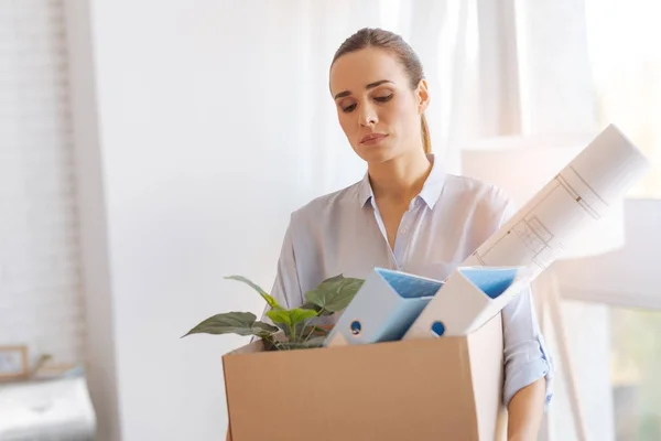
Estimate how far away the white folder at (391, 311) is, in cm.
168.3
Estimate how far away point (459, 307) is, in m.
1.64
